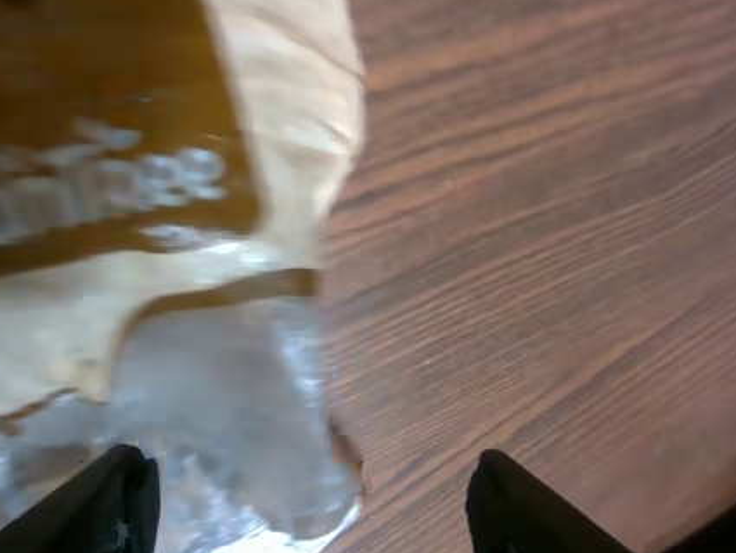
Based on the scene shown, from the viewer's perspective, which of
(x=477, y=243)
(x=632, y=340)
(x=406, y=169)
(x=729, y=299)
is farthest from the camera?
(x=729, y=299)

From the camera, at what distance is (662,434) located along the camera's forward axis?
1.098 feet

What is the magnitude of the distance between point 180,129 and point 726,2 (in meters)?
0.222

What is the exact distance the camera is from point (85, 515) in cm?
6.8

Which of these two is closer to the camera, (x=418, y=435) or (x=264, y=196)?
(x=264, y=196)

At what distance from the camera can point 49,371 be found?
125mm

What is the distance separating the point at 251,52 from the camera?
0.113 metres

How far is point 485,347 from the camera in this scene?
24.1 cm

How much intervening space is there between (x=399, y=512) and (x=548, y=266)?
128mm

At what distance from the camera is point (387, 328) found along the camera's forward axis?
21.1 centimetres

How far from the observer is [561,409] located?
0.282 m

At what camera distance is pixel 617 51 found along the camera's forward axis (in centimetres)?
21.0

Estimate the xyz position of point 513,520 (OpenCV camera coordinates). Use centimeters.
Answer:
(1.9, 3.3, 7.9)

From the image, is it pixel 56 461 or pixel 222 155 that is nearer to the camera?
pixel 222 155

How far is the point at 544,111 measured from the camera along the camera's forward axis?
20.6 cm

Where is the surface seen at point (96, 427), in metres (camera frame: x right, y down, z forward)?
(-0.072, 0.040, 0.143)

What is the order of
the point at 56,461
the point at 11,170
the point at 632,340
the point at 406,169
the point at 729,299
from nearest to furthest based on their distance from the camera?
1. the point at 11,170
2. the point at 56,461
3. the point at 406,169
4. the point at 632,340
5. the point at 729,299

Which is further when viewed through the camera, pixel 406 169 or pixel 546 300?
pixel 546 300

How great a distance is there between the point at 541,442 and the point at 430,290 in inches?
4.78

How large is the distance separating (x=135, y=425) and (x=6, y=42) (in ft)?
0.314

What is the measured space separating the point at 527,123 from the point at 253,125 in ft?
0.409

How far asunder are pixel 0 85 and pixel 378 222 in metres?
0.121

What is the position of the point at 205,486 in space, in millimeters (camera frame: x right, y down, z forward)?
(-46, 60, 156)
